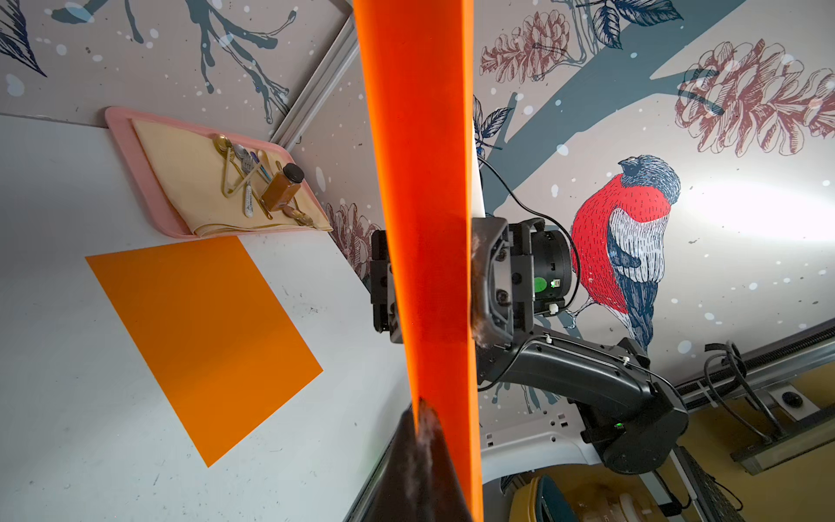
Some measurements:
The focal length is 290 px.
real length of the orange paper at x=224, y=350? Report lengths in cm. 29.1 centimetres
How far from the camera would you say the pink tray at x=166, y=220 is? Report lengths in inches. 18.7 inches
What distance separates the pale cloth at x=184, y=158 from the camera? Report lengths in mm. 560 millimetres
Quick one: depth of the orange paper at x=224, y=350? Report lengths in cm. 43.3 centimetres
